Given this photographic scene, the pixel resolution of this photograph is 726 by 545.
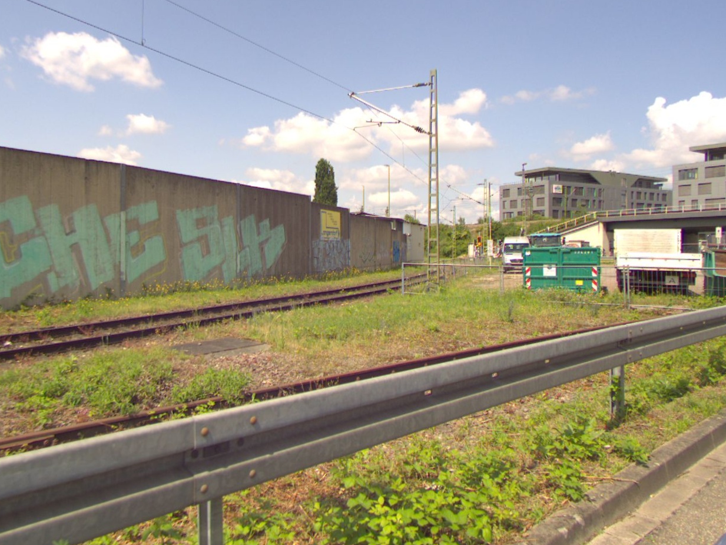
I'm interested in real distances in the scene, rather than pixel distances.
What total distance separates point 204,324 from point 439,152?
459 inches

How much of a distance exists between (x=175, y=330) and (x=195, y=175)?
1020cm

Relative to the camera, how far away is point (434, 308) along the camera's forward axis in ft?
50.5

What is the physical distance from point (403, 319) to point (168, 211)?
10.1m

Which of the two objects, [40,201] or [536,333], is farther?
[40,201]

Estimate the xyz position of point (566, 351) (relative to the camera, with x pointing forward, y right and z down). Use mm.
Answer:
(10249, 3269, 1221)

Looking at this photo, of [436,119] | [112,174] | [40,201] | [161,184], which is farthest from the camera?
[436,119]

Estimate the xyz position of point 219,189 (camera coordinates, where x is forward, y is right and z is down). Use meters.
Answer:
(21.08, -5.33, -2.95)

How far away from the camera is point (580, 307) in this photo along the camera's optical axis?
56.4ft

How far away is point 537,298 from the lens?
59.3ft

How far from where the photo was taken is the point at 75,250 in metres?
15.4

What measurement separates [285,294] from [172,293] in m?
4.09

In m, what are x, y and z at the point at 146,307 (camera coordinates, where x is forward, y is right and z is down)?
(14.73, -5.66, 0.89)

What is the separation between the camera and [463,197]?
172 ft

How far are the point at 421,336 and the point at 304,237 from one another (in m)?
16.8

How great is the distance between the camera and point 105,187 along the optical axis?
53.2 ft

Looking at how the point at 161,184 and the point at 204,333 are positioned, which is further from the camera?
the point at 161,184

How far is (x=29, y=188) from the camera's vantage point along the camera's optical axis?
14136 mm

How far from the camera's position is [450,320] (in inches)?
519

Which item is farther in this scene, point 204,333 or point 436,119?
point 436,119

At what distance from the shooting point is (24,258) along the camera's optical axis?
14.1 m

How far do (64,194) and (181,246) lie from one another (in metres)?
4.86

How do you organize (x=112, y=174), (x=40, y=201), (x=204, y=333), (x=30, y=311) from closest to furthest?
(x=204, y=333), (x=30, y=311), (x=40, y=201), (x=112, y=174)
